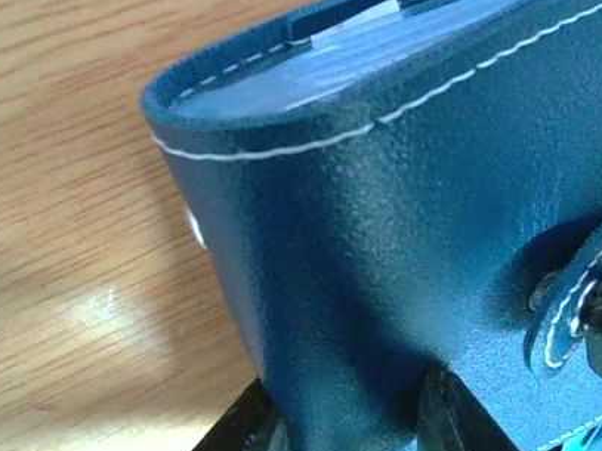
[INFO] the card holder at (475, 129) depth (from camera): 6 centimetres.
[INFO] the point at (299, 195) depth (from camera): 6 centimetres.
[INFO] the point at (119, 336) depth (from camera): 8 centimetres.
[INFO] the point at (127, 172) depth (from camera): 7 centimetres.
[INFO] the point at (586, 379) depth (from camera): 11 centimetres.
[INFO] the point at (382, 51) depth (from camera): 6 centimetres.
